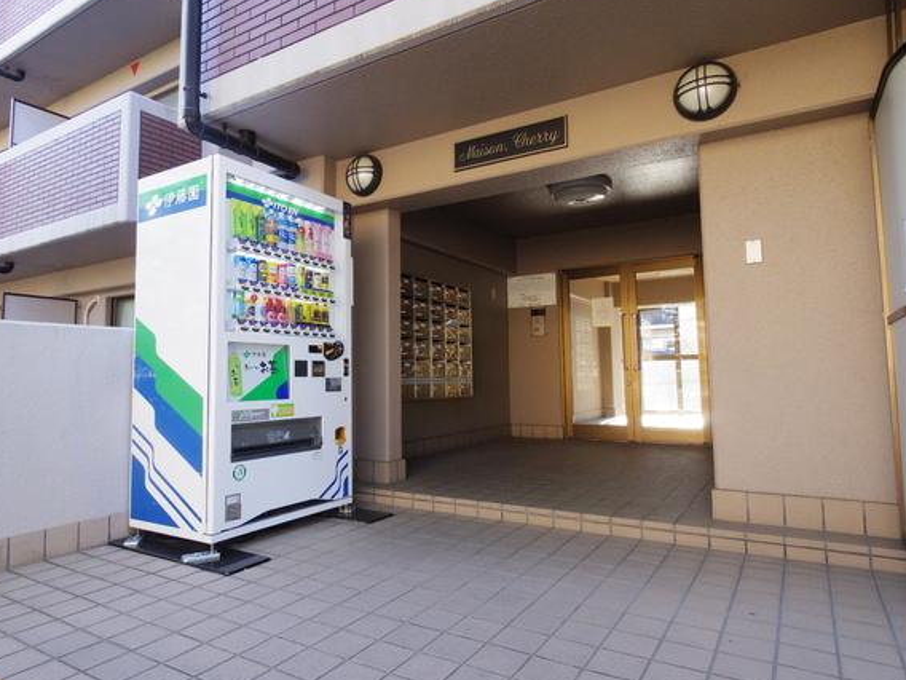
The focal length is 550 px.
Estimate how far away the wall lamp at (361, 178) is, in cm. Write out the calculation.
Endpoints: (363, 154), (363, 197)
Physical size ≈ 29.7 cm
Apparent size = 197 − 154 = 43 px
Depth = focal length × physical size ÷ apparent size = 550 × 29.7 ÷ 43 = 379.9 cm
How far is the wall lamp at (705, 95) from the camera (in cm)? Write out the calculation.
Endpoints: (673, 90), (738, 90)
Physical size ≈ 31.6 cm
Apparent size = 738 − 673 = 65 px
Depth = focal length × physical size ÷ apparent size = 550 × 31.6 ÷ 65 = 267.4 cm
